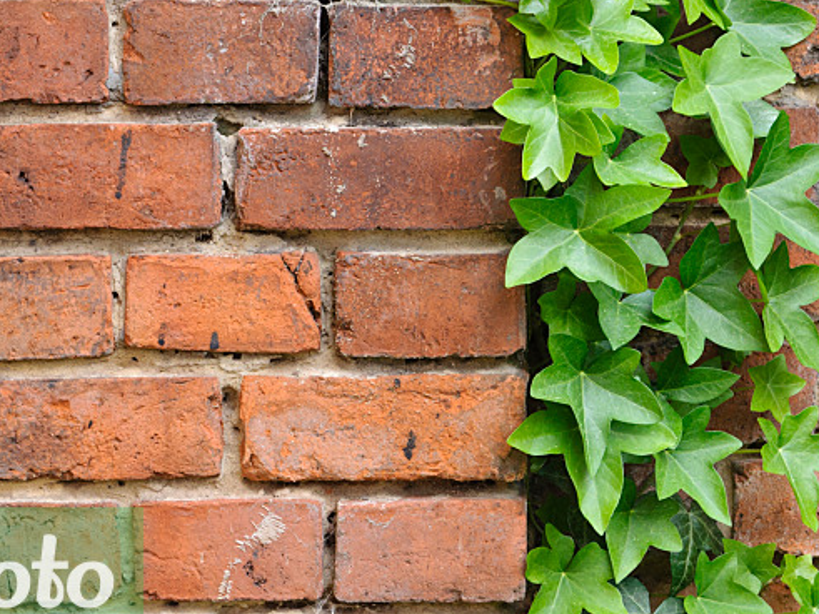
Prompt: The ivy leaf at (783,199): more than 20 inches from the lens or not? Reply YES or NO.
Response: YES

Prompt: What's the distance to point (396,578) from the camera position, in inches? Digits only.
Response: 31.2

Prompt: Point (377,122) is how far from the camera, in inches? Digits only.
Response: 31.2

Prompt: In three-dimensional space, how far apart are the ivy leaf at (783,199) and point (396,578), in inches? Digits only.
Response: 13.3

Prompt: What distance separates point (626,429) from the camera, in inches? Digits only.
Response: 30.8

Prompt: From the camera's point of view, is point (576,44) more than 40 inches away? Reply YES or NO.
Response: NO

